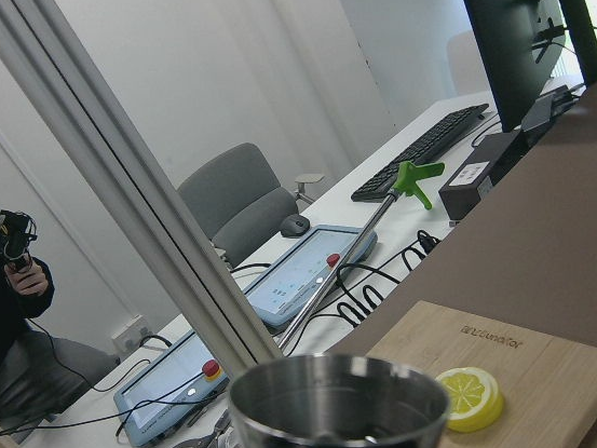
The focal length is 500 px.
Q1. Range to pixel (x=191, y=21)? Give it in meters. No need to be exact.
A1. Approx. 2.44 m

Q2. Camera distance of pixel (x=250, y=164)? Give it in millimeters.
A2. Approx. 2141 mm

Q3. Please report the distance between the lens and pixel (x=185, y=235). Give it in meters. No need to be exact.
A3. Approx. 0.50 m

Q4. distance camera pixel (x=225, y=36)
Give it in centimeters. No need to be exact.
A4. Approx. 253 cm

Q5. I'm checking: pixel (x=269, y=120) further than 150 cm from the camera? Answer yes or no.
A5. Yes

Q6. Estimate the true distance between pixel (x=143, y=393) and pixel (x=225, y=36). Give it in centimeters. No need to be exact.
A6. Approx. 204 cm

